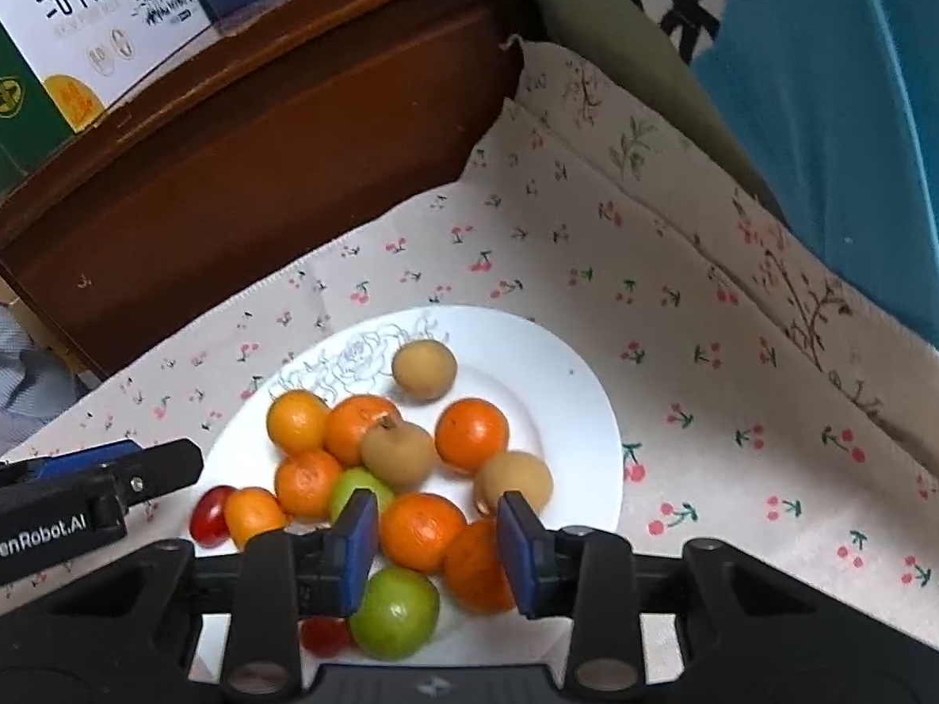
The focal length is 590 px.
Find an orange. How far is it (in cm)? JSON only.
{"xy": [421, 529], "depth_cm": 19.9}
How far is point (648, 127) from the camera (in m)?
0.222
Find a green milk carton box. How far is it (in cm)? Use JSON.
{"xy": [3, 45], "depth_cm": 26.9}
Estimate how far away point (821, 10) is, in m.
0.093
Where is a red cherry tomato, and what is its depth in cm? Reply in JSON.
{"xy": [209, 513], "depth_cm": 25.1}
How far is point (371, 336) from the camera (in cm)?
31.0
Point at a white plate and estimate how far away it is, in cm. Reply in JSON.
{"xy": [583, 388], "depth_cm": 23.4}
